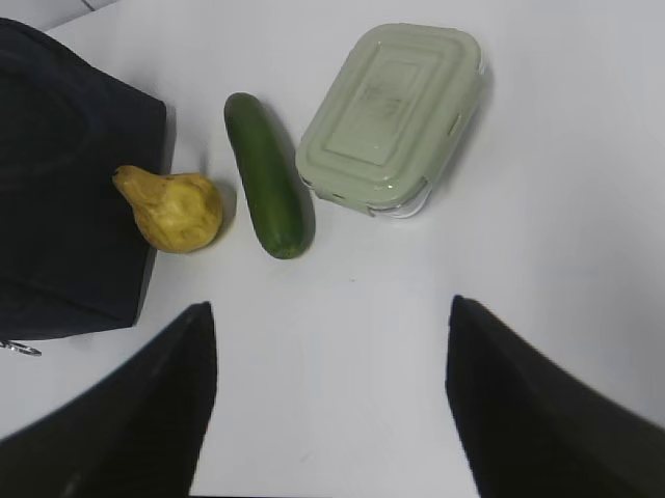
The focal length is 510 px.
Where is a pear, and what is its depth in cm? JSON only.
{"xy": [176, 209], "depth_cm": 39.3}
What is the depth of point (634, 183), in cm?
32.2
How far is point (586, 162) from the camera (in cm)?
33.9
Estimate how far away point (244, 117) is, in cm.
43.2
